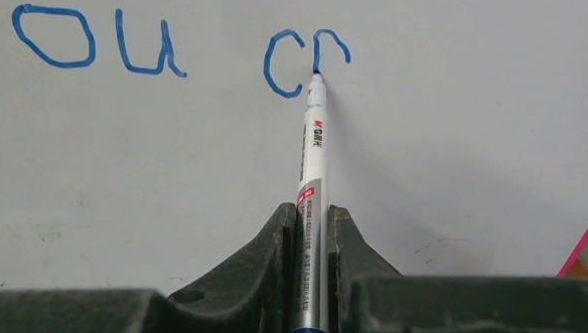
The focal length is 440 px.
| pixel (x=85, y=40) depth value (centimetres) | 18.8 |
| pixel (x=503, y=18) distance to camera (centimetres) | 18.9 |
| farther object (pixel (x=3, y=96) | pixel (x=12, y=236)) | pixel (x=12, y=236) |
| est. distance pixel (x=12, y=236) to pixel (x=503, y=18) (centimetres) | 27.5 |
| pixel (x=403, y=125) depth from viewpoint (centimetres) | 22.5 |
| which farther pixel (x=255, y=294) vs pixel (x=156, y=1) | pixel (x=156, y=1) |
